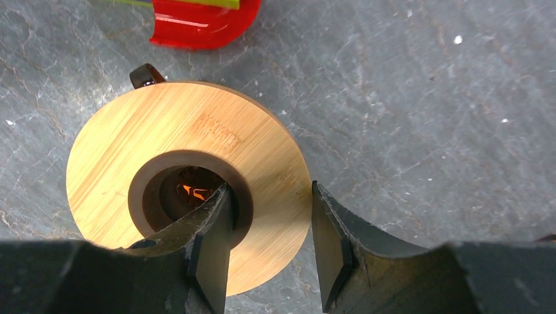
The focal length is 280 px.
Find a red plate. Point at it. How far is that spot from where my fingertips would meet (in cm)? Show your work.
Where the fingertips would meet: pixel (273, 189), depth ≈ 15.0 cm
Red plate: pixel (193, 26), depth ≈ 21.2 cm
Forward = object depth − fingertip depth = 21.2 − 15.0 = 6.2 cm
Right of the fingertips ≈ -6.1 cm
Down from the fingertips ≈ -11.6 cm
Straight-line distance = √(forward² + right² + down²) = √(6.2² + (-6.1)² + (-11.6)²) = 14.5 cm
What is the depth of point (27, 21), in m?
0.219
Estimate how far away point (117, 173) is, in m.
0.133
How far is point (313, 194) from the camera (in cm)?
14.1
